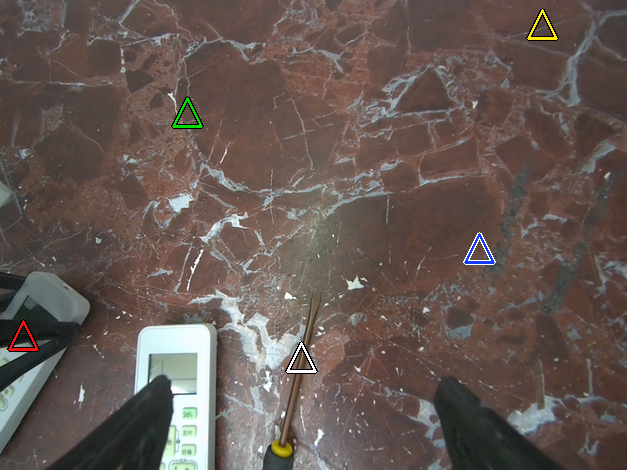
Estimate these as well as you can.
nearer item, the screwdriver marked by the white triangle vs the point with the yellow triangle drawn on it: the screwdriver marked by the white triangle
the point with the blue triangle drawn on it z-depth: 198 mm
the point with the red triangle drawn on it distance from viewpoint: 155 mm
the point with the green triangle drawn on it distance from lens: 238 mm
